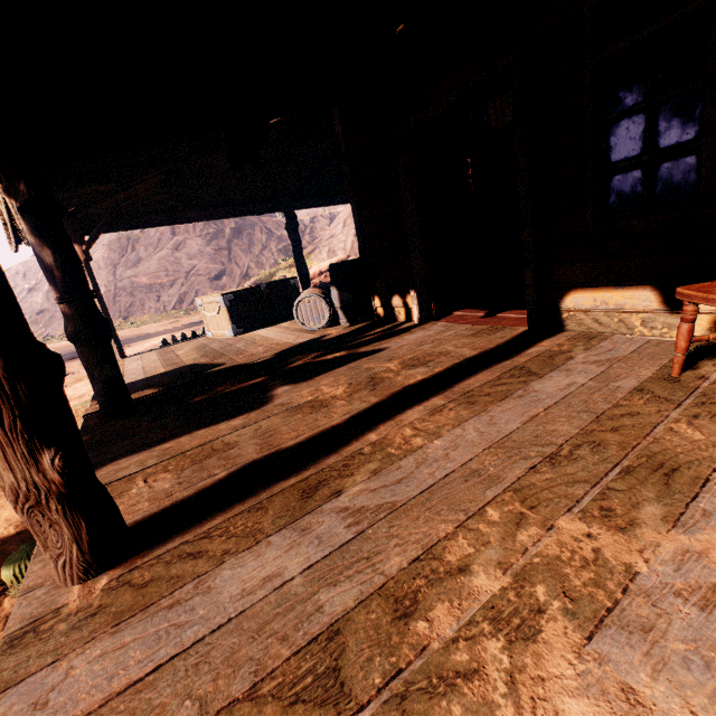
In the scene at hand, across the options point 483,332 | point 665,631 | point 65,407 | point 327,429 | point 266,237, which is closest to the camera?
point 665,631

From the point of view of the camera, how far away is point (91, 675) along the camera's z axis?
110 centimetres

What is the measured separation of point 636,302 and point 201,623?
3.36 meters

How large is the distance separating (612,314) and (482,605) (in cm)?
277

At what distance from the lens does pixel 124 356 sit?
284 inches

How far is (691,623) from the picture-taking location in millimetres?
907

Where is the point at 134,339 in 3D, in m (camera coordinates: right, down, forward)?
(-12.27, -1.02, 19.69)

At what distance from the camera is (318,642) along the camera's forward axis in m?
1.04

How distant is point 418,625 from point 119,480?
207cm

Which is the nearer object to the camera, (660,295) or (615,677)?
(615,677)

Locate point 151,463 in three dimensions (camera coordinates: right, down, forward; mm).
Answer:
(-1360, 697, 2359)

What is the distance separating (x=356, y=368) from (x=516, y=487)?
2180 mm

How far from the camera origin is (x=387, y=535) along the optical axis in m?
1.40

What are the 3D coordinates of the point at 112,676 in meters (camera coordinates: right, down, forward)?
(-0.74, 0.96, 1.08)

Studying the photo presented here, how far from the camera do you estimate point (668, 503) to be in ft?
4.16

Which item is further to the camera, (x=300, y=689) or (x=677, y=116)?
(x=677, y=116)

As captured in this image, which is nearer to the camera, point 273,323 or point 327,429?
point 327,429

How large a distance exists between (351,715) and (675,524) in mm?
1157

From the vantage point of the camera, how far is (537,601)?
3.40ft

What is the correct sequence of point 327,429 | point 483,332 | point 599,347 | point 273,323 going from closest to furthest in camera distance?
point 327,429, point 599,347, point 483,332, point 273,323

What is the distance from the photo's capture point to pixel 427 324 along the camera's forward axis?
463 cm

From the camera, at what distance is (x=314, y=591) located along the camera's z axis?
4.02 feet

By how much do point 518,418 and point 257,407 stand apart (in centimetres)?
202
